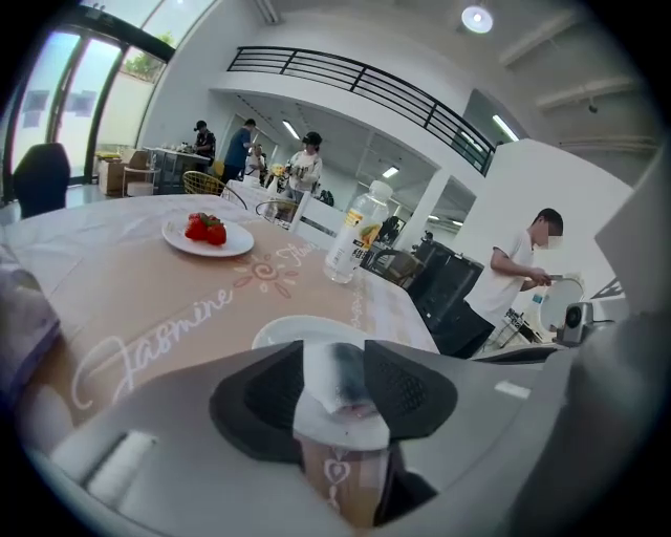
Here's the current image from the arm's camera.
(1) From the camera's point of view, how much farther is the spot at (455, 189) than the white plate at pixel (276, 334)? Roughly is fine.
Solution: The gap is 8ft.
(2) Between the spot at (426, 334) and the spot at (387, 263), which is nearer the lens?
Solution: Closer: the spot at (426, 334)
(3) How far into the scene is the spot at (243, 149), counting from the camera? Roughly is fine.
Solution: Estimated at 7ft.
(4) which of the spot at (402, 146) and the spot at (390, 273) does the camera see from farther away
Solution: It would be the spot at (402, 146).
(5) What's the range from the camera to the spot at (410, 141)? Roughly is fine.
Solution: It's about 7ft away.
